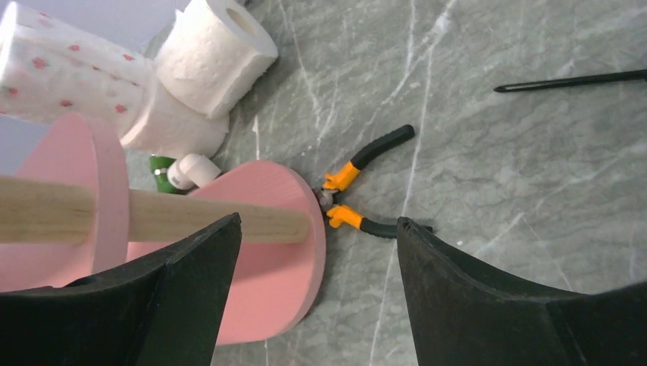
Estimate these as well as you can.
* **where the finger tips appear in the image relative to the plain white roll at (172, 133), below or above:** Below.
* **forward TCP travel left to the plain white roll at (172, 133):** 21.0 centimetres.
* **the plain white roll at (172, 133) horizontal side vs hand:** Left.
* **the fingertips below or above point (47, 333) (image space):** Above.
